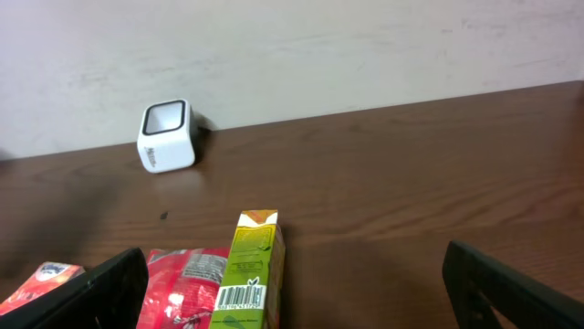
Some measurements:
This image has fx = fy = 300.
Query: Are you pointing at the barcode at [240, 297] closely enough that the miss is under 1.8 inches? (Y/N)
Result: N
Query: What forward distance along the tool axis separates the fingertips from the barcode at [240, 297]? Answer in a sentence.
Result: I'd say 3.3 inches.
